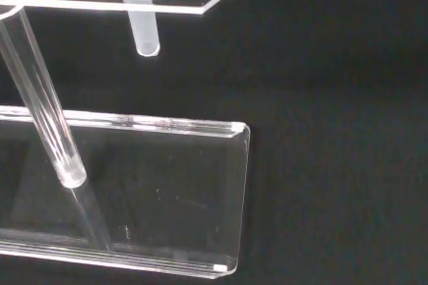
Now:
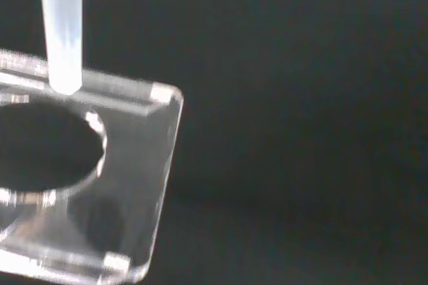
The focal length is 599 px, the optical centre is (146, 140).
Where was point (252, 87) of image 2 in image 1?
out of view
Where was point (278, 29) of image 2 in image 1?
out of view
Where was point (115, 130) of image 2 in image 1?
out of view
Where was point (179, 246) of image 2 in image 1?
[290, 48]
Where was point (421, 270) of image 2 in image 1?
out of view
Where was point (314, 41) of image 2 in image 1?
out of view
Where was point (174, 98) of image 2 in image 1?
out of view
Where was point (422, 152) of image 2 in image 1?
out of view
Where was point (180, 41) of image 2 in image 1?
out of view
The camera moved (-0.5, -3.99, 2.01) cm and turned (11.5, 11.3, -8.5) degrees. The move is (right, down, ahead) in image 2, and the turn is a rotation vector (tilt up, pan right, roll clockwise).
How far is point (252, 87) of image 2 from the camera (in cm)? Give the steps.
Match in image 1: out of view, so can't triangulate
Depth by eye ≈ 52.2 cm
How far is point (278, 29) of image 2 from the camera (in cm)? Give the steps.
Match in image 1: out of view, so can't triangulate
Depth by eye ≈ 59.3 cm
